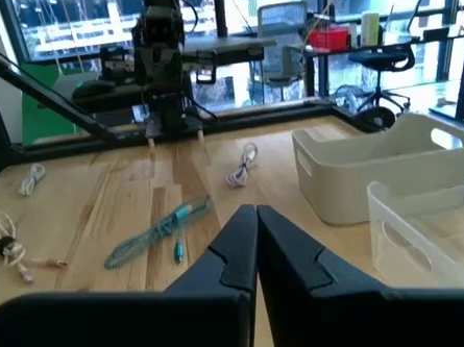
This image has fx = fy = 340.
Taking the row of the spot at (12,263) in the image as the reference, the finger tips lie above it.
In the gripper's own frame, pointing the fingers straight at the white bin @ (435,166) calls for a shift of 214 millimeters right and 79 millimeters down.
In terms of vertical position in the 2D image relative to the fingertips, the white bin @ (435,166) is further up.
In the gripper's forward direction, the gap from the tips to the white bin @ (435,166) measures 243 millimeters.
